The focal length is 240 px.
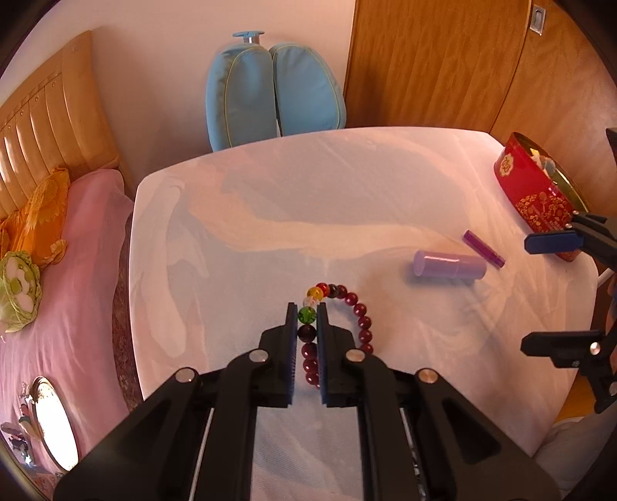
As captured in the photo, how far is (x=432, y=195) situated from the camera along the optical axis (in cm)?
24.9

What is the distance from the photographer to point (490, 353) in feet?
0.47

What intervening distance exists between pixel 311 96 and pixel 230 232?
23.99 inches

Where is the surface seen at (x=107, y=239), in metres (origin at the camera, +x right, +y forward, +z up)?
(-0.587, 0.512, 0.039)

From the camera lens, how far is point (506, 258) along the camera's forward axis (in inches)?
8.06

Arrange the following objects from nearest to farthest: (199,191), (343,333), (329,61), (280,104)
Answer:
(343,333), (199,191), (280,104), (329,61)

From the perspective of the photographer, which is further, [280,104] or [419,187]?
[280,104]

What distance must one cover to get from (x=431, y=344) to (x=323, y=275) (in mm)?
102

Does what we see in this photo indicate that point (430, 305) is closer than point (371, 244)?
Yes

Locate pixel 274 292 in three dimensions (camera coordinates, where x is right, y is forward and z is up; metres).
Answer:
(-0.023, 0.172, -0.029)

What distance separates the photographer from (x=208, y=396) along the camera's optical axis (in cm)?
6.3

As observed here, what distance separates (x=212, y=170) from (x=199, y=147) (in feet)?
2.81

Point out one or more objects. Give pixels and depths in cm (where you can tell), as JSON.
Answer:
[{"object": "bed", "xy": [58, 270]}, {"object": "white cloth-covered table", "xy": [309, 200], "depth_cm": 22.7}, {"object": "thin purple stick", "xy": [484, 247], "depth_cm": 20.1}, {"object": "red round tin", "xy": [534, 193]}, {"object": "lilac tube", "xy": [449, 264], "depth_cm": 17.2}, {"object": "blue chair", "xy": [270, 93], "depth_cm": 55.6}]

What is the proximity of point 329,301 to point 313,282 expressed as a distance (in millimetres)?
19

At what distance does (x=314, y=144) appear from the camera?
288 millimetres

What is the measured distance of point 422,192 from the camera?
0.25 m

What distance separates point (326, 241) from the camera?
0.20 meters

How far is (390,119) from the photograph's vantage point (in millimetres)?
797
